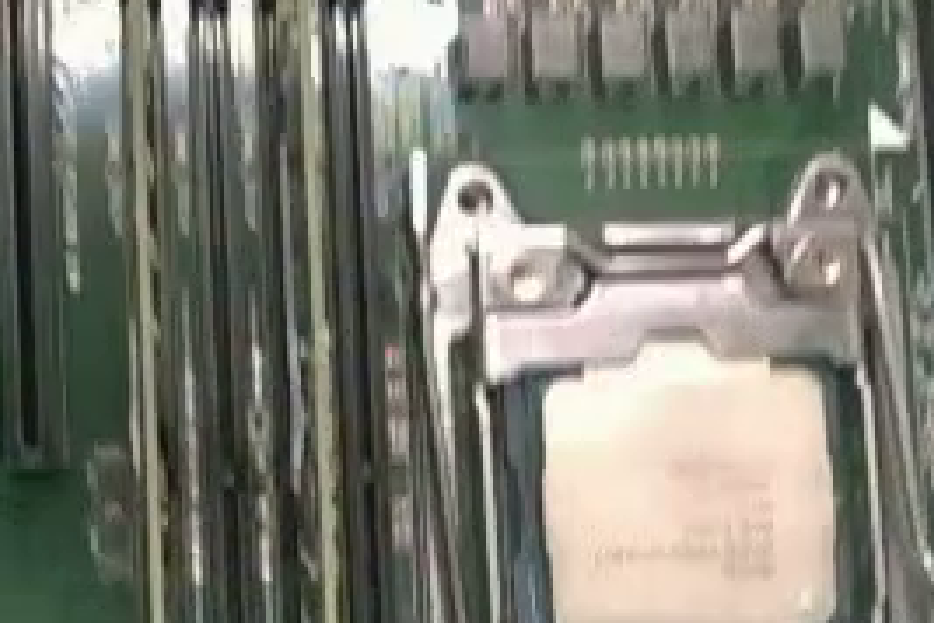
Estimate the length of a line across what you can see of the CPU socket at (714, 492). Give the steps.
Actual size ≈ 7.5 cm
Edges: (428, 511), (916, 479)
Apparent size = √((916 − 428)² + (511 − 479)²) = 489 px
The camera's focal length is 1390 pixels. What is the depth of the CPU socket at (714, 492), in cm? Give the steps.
Depth = focal length × actual size ÷ apparent size = 1390 × 7.5 ÷ 489 = 21.3 cm
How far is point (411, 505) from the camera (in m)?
0.21
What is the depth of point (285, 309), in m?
0.21
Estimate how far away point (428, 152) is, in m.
0.21
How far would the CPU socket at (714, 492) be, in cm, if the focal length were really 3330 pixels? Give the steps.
Depth = focal length × actual size ÷ apparent size = 3330 × 7.5 ÷ 489 = 51.1 cm
